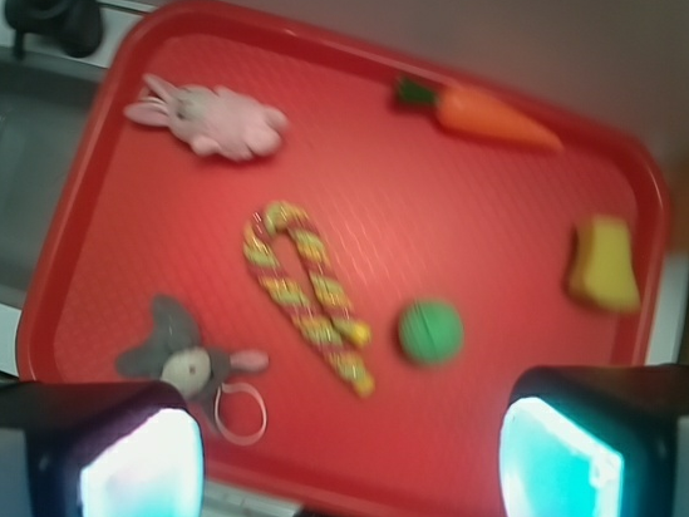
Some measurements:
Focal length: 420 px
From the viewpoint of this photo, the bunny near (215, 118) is two hundred fifty-three millimetres away.
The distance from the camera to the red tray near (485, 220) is two hundred ninety-six millimetres.
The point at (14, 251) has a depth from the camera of two hundred seventy-three millimetres.
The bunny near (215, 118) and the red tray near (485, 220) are one hundred ninety-five millimetres apart.
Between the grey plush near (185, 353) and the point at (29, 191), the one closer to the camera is the grey plush near (185, 353).
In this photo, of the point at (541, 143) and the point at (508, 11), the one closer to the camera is the point at (508, 11).
